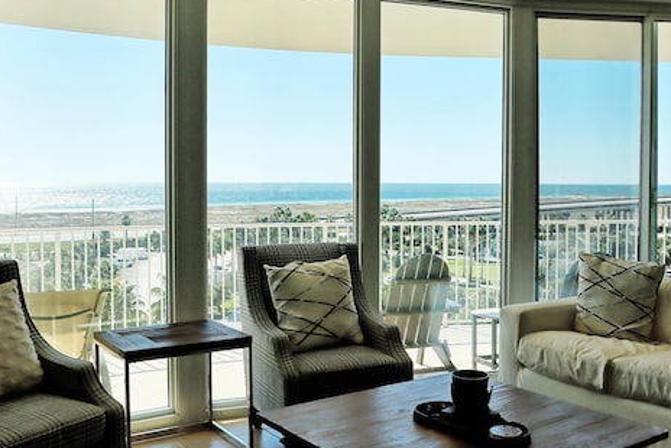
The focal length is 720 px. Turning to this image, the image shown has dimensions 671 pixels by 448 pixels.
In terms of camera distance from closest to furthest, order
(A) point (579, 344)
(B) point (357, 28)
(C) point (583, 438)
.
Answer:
(C) point (583, 438), (A) point (579, 344), (B) point (357, 28)

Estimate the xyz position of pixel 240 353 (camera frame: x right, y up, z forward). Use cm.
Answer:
(-55, -76, 432)

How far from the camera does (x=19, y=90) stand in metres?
3.75

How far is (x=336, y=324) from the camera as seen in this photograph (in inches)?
151

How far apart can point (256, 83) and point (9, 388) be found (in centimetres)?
221

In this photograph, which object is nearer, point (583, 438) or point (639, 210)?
point (583, 438)

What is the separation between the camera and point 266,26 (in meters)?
4.37

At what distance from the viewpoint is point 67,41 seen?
12.7 feet

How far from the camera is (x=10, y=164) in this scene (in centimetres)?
375

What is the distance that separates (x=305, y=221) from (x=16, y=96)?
1769mm

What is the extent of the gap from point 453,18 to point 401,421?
10.4ft

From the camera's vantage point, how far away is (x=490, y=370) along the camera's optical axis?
497cm

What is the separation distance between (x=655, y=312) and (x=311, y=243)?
6.50ft

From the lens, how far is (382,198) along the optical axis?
15.3ft

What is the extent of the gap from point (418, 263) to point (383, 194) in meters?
0.55

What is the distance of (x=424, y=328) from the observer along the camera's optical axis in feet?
15.8

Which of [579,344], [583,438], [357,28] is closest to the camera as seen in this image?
[583,438]

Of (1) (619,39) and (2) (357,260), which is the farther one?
(1) (619,39)

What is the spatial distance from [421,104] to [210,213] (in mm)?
1614

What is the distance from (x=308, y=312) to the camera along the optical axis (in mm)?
3811

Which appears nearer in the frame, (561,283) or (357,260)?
(357,260)

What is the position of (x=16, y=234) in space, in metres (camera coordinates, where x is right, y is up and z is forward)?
(-1.62, -0.05, 3.78)

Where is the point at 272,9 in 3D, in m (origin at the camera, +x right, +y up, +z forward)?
(-0.38, 1.30, 4.38)
